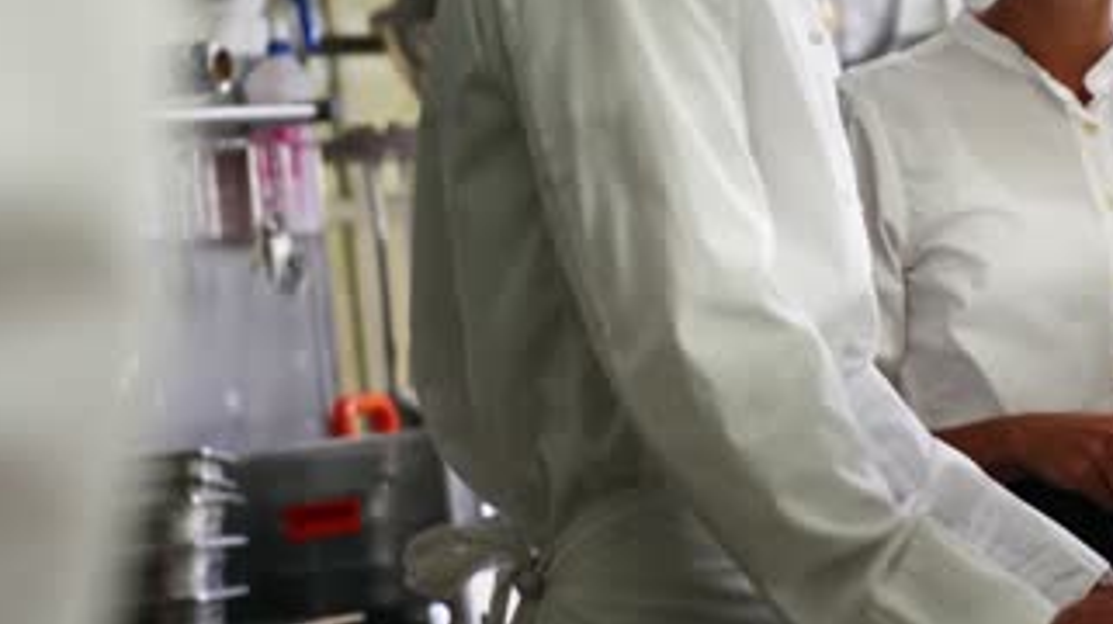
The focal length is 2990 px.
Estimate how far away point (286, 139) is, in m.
5.355
